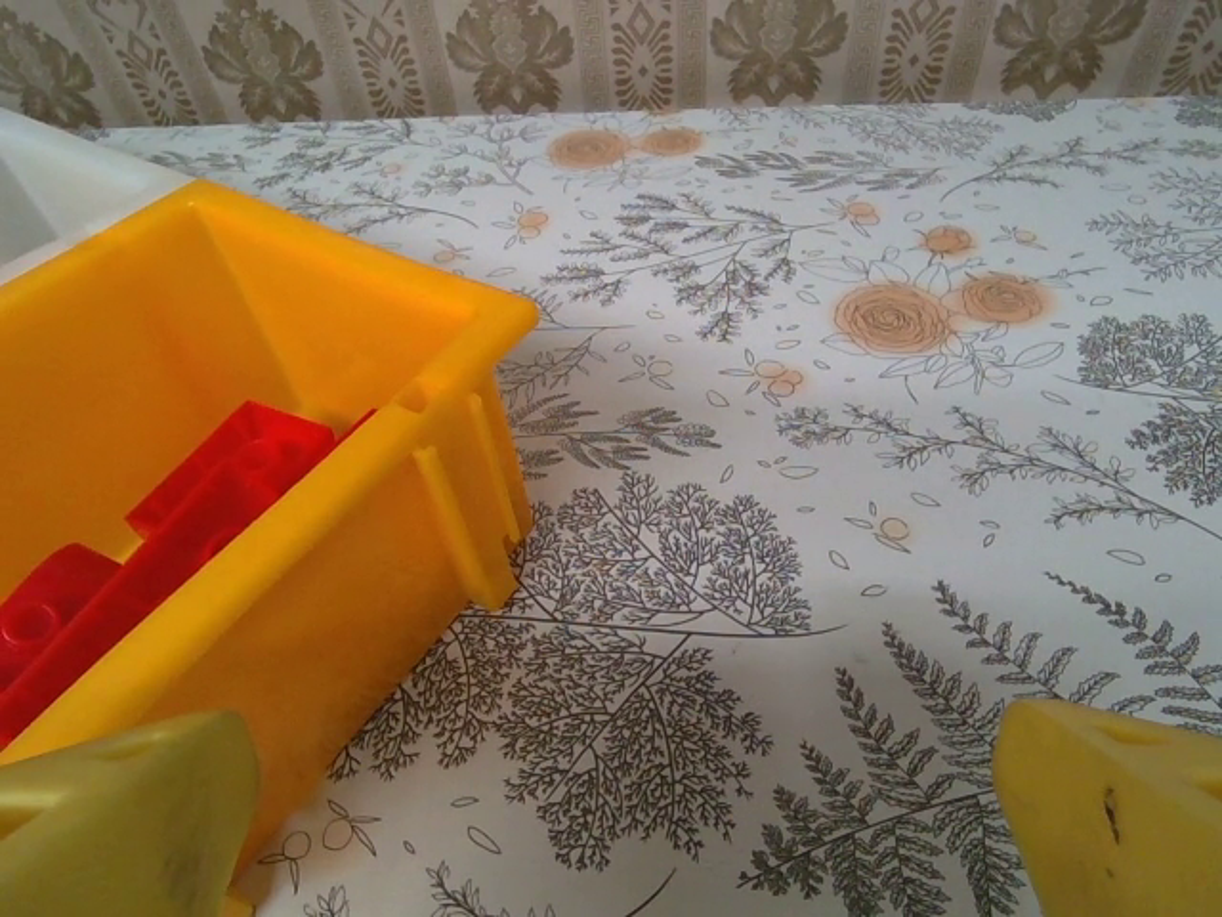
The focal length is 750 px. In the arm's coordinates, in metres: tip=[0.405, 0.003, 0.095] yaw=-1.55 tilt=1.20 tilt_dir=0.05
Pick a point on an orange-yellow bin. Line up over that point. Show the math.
Orange-yellow bin: pixel (210, 304)
Spot straight below the gripper: (653, 899)
Error right in the image: about -0.116 m
Error up in the image: about 0.138 m
Image right, in the arm's axes = (cos(yaw), sin(yaw)) = (cos(-1.55), sin(-1.55)) = (0.021, -1.000)
Image up, in the arm's axes = (-sin(yaw), cos(yaw)) = (1.000, 0.021)
Move = error right * image right + error up * image up = -0.116 * (0.021, -1.000) + 0.138 * (1.000, 0.021) = (0.136, 0.119) m
New position = tip + move = (0.405, 0.003) + (0.136, 0.119) = (0.541, 0.122) m
Distance to move = sqrt(0.136^2 + 0.119^2) = 0.181 m
Lined up before the move (within 0.02 m)? 0.181 >= 0.02, so no
